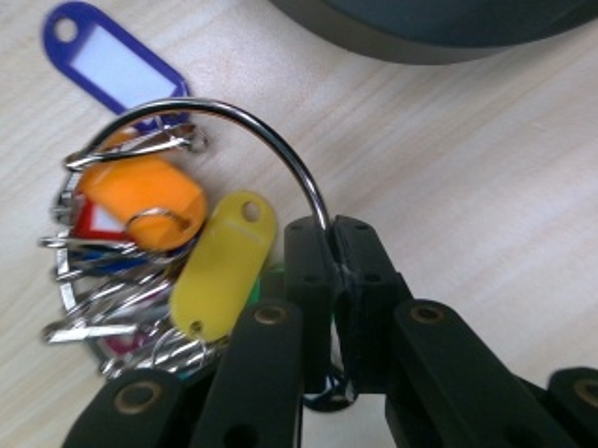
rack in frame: nope
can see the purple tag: yep
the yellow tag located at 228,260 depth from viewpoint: 11.8 cm
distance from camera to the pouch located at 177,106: can't see any pouch
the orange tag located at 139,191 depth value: 11.0 cm
